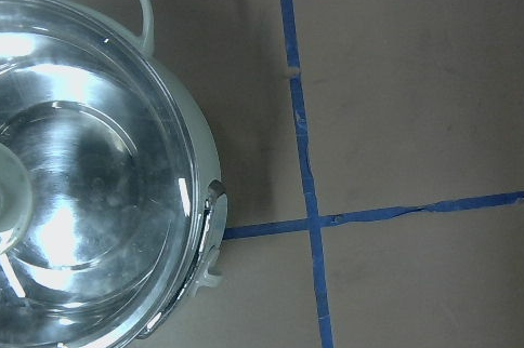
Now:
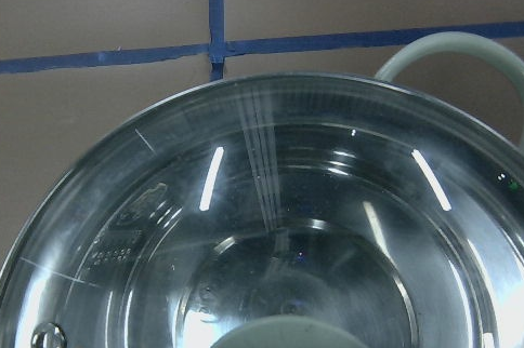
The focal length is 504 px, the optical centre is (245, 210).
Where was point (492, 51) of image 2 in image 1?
out of view
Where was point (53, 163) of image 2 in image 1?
out of view
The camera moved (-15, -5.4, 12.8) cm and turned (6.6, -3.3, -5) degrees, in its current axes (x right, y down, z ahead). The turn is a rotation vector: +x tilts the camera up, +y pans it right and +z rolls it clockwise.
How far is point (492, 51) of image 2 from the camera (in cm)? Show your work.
Match in image 1: out of view, so can't triangulate
Estimated depth ≈ 19.7 cm
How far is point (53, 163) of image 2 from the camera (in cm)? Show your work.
Match in image 1: out of view, so can't triangulate
Estimated depth ≈ 33.8 cm
